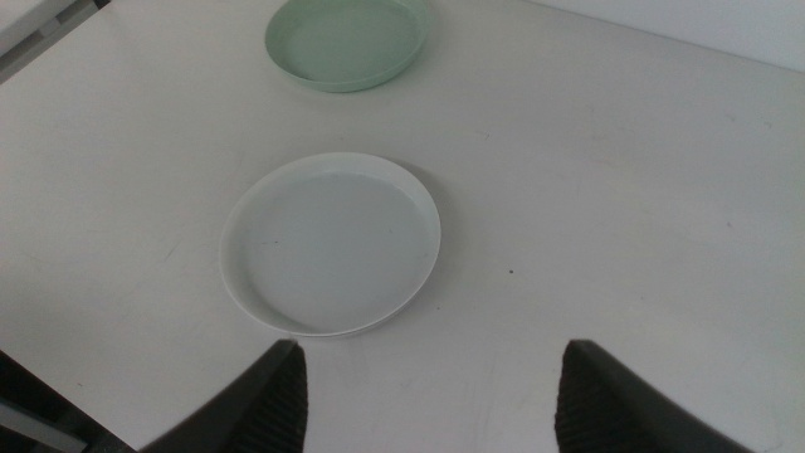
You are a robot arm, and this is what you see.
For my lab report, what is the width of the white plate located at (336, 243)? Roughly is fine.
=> 19 centimetres
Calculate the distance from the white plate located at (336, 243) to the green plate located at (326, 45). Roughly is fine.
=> 27 centimetres
